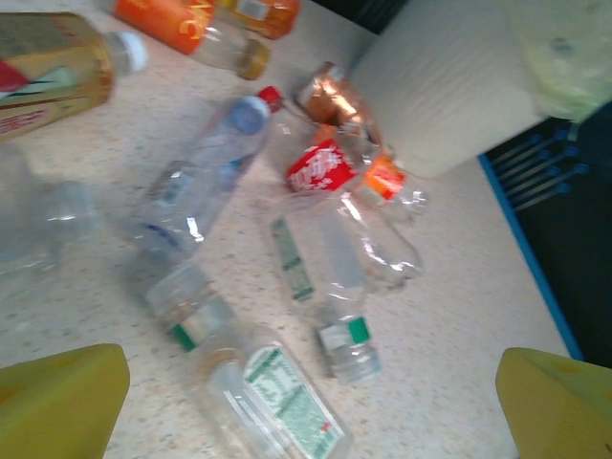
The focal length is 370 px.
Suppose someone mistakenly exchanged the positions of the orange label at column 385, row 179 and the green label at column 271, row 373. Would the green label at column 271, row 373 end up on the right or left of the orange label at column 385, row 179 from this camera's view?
Right.
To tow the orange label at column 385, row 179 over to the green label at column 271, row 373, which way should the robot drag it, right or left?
Left.
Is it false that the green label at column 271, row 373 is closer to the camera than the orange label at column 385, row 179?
No.
